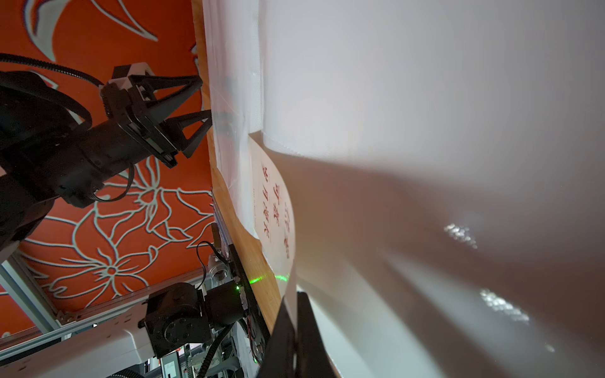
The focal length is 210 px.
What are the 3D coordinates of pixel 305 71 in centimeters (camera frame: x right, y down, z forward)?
(0.4, -4.4, 8.9)

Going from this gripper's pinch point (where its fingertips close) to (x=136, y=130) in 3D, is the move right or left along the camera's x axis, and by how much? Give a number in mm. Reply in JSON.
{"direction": "left", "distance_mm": 191}

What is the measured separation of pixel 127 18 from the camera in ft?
1.263

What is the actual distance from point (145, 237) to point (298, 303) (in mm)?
643

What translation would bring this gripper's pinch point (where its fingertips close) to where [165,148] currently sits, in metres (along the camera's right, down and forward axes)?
(-0.178, -0.097, 0.192)

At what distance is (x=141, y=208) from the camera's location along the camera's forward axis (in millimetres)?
537

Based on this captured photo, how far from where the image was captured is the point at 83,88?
395 millimetres

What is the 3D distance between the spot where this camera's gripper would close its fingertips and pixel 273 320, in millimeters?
210

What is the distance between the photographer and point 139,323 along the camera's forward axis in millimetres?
295

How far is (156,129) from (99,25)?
0.290 meters

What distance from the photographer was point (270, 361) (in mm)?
61

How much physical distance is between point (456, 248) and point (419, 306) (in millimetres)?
29

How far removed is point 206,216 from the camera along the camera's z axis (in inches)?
25.22

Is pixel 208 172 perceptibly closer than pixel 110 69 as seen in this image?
No

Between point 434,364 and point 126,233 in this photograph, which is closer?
point 434,364

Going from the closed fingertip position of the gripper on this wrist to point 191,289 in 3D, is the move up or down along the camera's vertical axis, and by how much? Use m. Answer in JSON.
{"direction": "down", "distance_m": 0.112}

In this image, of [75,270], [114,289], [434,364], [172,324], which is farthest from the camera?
[114,289]

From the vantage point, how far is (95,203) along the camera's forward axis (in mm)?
482

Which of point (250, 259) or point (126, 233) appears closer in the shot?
point (250, 259)

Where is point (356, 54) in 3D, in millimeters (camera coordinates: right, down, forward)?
(19, -39, 68)

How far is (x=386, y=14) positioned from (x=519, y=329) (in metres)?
0.085

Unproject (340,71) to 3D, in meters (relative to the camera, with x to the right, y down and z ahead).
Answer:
(0.015, -0.037, 0.073)

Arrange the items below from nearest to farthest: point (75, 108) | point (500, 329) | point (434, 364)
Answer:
point (500, 329), point (434, 364), point (75, 108)

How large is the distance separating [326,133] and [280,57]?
0.047 meters

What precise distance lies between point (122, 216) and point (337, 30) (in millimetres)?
642

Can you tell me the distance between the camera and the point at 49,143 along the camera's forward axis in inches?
9.88

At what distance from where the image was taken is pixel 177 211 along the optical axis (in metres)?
0.587
